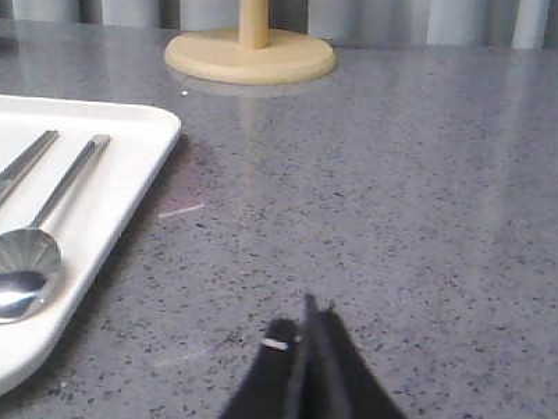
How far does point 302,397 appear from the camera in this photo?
8.9 cm

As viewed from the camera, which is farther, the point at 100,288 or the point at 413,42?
the point at 413,42

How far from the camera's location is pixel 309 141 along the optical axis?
0.44 meters

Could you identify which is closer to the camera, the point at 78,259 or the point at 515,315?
the point at 515,315

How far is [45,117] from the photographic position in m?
0.44

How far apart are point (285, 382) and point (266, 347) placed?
0.45 inches

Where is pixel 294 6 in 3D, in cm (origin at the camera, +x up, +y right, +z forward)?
(20.6, 1.6, 68.8)

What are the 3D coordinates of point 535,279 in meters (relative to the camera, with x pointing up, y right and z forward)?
(-0.030, 0.112, 0.299)

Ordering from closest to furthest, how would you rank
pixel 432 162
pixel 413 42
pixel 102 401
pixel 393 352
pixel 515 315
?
pixel 102 401 → pixel 393 352 → pixel 515 315 → pixel 432 162 → pixel 413 42

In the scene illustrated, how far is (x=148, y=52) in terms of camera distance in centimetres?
61.2

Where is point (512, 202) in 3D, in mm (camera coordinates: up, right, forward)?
(4, 125, 366)

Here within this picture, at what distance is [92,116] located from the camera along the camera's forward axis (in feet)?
1.45

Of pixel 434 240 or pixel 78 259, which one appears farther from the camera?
pixel 434 240

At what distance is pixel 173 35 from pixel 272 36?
0.11 meters

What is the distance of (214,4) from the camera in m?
0.67

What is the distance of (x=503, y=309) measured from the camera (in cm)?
27.9

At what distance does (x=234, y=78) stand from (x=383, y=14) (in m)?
0.22

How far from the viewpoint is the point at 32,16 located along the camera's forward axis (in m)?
0.70

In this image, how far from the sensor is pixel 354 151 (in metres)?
0.42

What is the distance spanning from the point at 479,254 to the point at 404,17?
41.9 cm

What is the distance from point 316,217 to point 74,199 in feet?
0.40

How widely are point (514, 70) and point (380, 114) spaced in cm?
18.7

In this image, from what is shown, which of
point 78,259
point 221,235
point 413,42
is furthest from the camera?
point 413,42
